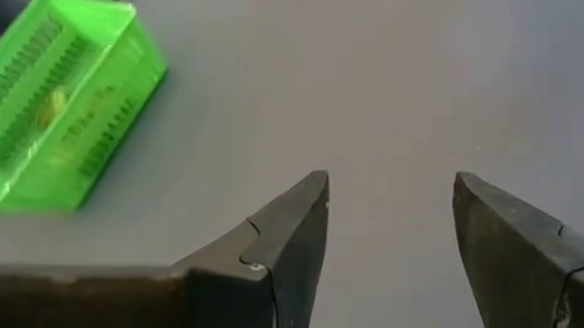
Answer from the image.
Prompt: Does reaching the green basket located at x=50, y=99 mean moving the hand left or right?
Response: left

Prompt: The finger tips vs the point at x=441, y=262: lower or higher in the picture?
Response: higher

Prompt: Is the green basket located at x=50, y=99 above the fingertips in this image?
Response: yes

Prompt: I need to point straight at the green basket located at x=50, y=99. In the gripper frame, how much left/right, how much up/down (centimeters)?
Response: 24.1 cm left; 3.1 cm down

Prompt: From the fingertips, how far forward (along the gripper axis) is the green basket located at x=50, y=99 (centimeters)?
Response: 19.6 cm

